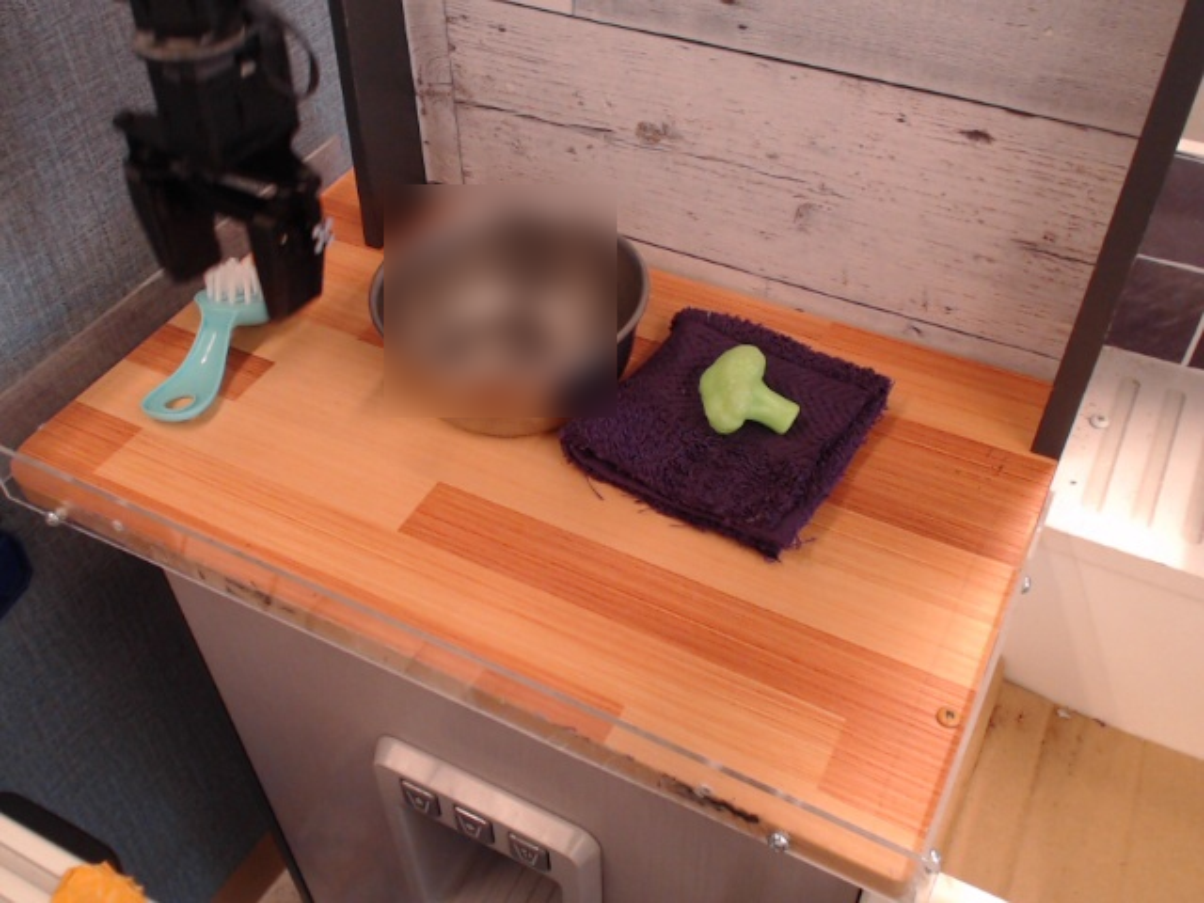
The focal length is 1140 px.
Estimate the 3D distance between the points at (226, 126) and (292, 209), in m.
0.037
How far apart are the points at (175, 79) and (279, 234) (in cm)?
6.4
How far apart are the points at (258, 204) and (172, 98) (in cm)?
4.8
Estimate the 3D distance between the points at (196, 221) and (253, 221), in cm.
6.1
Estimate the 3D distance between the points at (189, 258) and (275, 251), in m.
0.072
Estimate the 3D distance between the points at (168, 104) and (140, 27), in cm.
3.1
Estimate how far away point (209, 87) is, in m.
0.411
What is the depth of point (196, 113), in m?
0.417
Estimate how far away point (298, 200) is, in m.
0.431
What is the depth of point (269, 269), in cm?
44.4
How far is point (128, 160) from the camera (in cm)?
46.8
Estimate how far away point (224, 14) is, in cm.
40.9
